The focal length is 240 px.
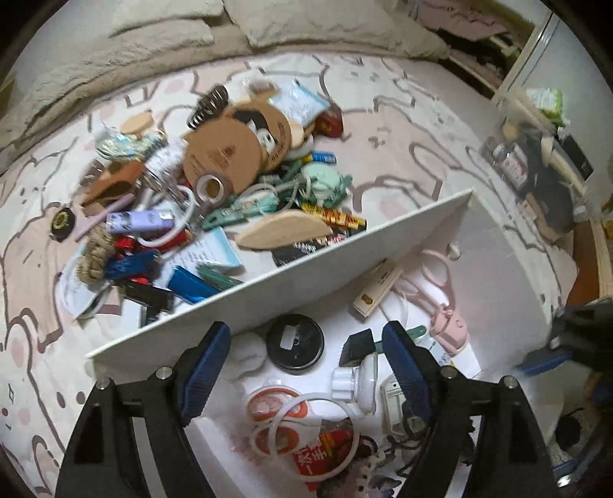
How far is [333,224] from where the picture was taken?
0.26m

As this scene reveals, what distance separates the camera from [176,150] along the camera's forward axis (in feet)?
0.79

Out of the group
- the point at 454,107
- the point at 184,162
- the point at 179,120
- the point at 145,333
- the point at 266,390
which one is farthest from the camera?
the point at 454,107

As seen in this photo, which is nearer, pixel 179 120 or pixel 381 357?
pixel 381 357

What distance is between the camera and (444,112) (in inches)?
18.91

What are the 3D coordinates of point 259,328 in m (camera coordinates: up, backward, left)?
(-0.055, -0.189, 0.038)

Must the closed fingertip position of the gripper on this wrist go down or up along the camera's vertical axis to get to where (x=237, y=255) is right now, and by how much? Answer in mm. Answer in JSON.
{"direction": "up", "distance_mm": 42}

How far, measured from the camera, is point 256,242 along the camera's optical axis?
0.24 meters

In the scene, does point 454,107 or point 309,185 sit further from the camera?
point 454,107

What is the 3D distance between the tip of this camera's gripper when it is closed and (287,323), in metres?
0.07

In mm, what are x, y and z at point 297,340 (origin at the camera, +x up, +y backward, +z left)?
(-65, -191, 6)

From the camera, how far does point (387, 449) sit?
0.545 feet

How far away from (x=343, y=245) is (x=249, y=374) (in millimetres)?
141

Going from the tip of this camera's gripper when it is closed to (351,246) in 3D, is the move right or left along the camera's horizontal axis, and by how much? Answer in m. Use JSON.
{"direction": "right", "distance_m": 0.027}

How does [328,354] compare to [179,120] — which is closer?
[328,354]

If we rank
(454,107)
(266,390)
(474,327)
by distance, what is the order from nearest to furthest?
1. (266,390)
2. (474,327)
3. (454,107)

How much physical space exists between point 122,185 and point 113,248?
0.07 m

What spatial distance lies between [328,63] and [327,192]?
51.8cm

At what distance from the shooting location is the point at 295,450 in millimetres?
146

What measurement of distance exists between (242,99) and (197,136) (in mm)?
138

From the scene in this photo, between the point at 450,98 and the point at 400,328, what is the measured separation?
0.87 m

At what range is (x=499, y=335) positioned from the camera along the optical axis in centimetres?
18.4

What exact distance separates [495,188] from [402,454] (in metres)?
0.54

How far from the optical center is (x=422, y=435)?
15.5 cm

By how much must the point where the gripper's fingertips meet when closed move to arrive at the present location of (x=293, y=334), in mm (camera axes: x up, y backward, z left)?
(-26, -62, 9)

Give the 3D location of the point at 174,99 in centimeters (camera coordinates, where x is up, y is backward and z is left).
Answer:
(33.2, -33.8, 26.4)

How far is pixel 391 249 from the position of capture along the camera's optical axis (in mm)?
189
